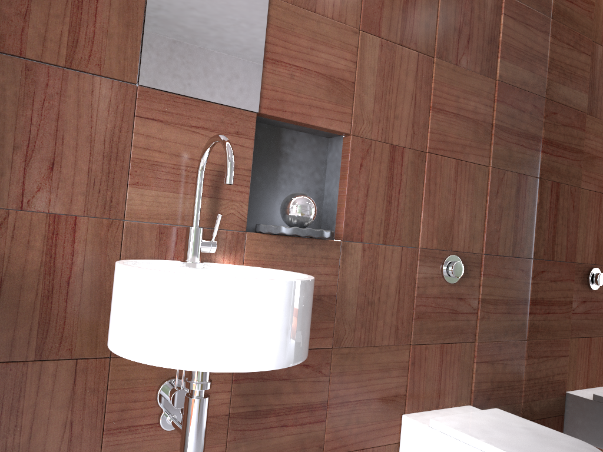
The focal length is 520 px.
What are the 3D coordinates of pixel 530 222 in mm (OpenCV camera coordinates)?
(885, -13, 2020)

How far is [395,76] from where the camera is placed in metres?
1.65

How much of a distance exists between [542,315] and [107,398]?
157cm

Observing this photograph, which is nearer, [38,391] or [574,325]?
[38,391]

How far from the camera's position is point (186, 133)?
129 cm

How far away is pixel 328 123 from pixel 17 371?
997mm

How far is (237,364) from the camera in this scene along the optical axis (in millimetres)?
920

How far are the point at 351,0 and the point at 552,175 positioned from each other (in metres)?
1.04

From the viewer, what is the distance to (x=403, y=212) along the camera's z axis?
1678 millimetres

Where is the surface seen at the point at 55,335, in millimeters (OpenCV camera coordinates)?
(-536, 239, 1138)

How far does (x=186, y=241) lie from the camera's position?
4.06ft

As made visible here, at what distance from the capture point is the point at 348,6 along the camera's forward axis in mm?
1545

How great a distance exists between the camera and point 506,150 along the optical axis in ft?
6.34

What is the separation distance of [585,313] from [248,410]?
4.09 feet

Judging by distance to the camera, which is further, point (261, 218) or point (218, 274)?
point (261, 218)

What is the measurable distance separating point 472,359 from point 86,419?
130cm

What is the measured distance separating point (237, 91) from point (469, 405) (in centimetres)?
135

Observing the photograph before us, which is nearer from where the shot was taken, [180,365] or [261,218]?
[180,365]

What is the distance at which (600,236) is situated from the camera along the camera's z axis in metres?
1.83

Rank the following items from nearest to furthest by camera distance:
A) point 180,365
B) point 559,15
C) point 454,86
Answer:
point 180,365, point 454,86, point 559,15

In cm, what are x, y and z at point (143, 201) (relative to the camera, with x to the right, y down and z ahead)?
(-37, -6, 123)

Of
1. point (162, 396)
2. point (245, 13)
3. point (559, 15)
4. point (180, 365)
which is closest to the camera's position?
point (180, 365)

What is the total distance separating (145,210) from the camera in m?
1.24
